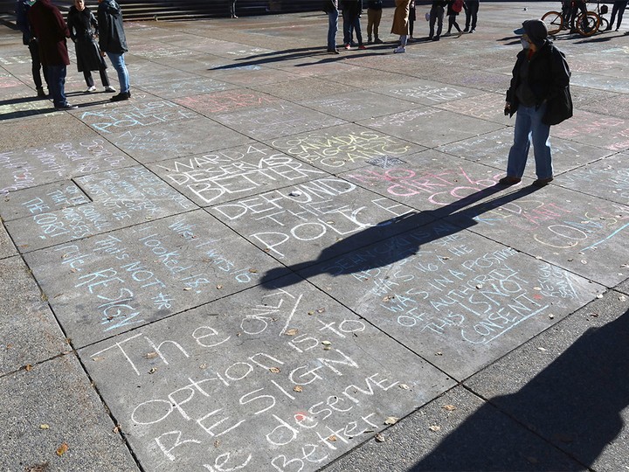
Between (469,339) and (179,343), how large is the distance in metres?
2.06

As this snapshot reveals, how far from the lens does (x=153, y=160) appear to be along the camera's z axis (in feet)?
25.8

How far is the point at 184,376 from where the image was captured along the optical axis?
12.7 ft

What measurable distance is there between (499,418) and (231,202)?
3.92 metres

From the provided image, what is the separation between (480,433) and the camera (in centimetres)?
338

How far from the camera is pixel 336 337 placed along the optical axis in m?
4.24

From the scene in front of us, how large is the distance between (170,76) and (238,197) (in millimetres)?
7606

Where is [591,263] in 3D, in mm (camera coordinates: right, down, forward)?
(2416, 240, 5160)

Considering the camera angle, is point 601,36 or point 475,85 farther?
point 601,36

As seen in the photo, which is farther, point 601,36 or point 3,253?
point 601,36

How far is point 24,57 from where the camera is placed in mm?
15961

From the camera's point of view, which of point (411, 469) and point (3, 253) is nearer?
point (411, 469)

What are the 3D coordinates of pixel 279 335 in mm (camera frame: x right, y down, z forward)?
(-249, 715, 4270)

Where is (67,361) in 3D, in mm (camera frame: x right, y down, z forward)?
(-1673, 850, 4016)

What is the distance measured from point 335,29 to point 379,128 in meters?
7.41

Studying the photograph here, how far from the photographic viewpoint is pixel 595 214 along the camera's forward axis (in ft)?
20.0

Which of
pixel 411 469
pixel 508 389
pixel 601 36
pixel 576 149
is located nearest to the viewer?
pixel 411 469

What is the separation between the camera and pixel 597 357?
4.01 metres

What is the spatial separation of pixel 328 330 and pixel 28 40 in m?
10.0

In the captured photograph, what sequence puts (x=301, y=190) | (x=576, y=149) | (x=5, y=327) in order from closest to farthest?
(x=5, y=327), (x=301, y=190), (x=576, y=149)

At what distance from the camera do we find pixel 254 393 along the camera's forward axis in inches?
146

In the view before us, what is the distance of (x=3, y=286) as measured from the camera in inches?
194

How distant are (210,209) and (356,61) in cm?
963
